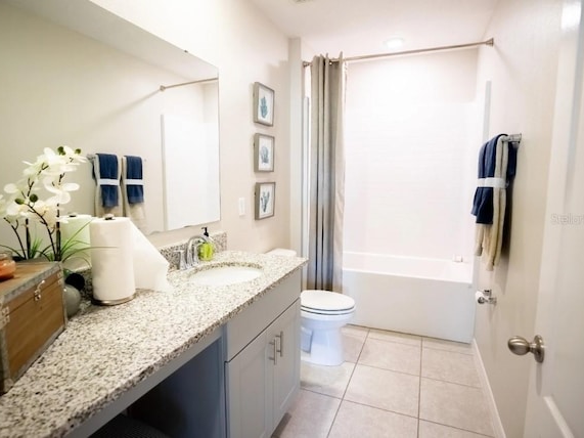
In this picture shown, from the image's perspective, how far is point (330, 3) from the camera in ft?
7.17

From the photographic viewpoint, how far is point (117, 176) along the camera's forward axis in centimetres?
131

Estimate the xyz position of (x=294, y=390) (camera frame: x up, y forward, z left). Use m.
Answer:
(-0.92, 1.79, -0.01)

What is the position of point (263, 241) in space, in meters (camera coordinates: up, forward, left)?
(-0.16, 2.47, 0.21)

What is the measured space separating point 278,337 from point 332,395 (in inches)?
30.2

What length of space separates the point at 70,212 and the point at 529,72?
77.4 inches

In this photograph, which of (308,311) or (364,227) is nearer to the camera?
(308,311)

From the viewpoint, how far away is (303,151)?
280cm

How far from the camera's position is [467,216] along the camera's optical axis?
10.5ft

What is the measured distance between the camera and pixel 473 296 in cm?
264

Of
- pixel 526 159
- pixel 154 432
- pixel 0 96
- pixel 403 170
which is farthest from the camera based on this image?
pixel 403 170

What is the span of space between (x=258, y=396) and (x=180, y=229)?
87 cm

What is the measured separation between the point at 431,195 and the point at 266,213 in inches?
71.5

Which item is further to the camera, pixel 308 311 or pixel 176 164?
pixel 308 311

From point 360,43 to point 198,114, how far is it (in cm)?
179

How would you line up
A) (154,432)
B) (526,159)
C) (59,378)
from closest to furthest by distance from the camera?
1. (59,378)
2. (154,432)
3. (526,159)

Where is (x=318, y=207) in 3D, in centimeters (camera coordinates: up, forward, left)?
(10, 277, -22)

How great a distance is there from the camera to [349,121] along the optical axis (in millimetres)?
3600

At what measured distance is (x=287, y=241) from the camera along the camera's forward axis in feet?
9.46

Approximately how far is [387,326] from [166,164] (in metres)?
2.26

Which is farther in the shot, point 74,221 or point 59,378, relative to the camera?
point 74,221

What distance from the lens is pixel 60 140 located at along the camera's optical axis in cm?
110

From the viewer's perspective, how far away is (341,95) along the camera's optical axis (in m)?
2.66
